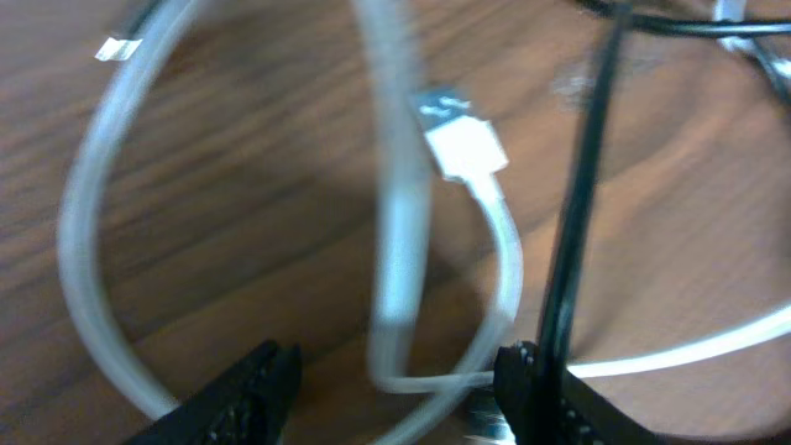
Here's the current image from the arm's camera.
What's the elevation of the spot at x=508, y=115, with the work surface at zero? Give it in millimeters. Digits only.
0
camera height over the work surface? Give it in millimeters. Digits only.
104
